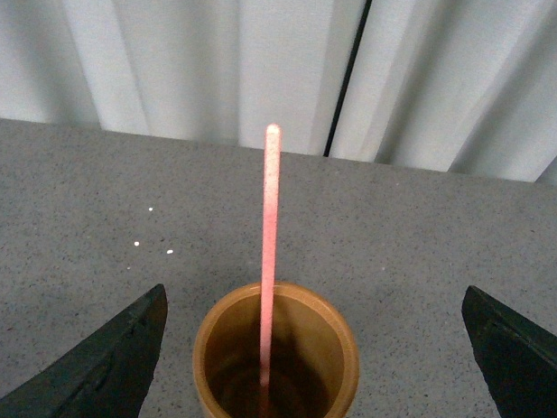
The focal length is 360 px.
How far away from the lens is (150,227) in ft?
1.248

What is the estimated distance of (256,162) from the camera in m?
0.473

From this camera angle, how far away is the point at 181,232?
0.380 meters

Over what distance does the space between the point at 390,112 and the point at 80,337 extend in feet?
1.358

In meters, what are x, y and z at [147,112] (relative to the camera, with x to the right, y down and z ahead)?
(-0.169, -0.125, 0.465)

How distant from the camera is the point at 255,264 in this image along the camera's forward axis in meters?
0.360

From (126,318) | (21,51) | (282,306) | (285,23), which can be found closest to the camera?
(126,318)

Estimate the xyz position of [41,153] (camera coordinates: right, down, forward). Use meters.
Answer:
(-0.294, -0.068, 0.444)

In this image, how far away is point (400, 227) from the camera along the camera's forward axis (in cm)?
41.8

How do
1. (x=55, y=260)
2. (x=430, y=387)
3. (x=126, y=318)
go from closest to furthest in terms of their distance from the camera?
(x=126, y=318) → (x=430, y=387) → (x=55, y=260)

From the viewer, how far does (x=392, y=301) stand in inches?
13.68

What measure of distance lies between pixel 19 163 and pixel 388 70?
0.443 m

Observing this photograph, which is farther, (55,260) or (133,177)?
(133,177)

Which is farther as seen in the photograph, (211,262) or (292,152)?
(292,152)

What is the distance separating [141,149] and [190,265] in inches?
7.90

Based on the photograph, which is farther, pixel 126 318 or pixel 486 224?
pixel 486 224

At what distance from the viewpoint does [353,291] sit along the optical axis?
13.79 inches

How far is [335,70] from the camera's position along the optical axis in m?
0.416

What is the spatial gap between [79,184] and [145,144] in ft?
0.328

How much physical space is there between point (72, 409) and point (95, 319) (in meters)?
0.278

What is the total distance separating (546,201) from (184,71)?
502 millimetres

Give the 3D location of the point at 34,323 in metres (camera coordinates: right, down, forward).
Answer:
(-0.204, 0.096, 0.296)

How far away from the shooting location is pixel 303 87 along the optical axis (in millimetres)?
420
